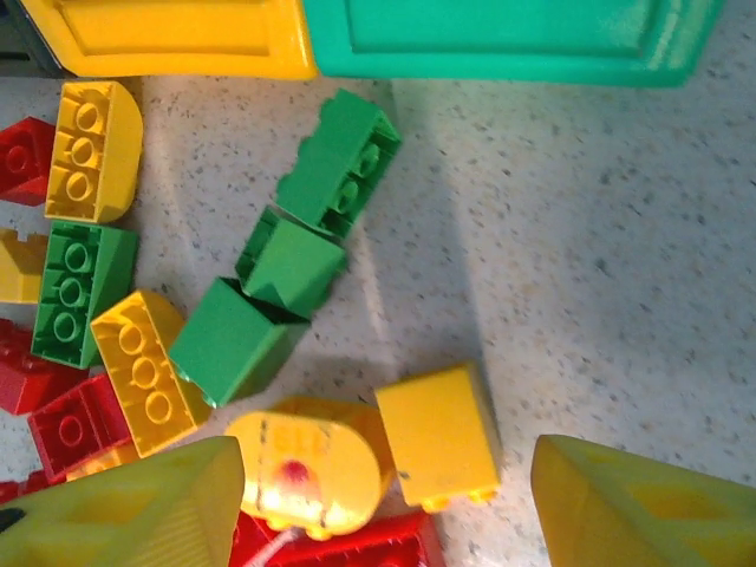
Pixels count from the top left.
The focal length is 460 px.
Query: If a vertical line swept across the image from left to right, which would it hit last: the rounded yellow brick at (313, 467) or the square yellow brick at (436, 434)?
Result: the square yellow brick
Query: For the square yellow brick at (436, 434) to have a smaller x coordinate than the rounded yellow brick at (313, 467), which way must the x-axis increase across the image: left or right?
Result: left
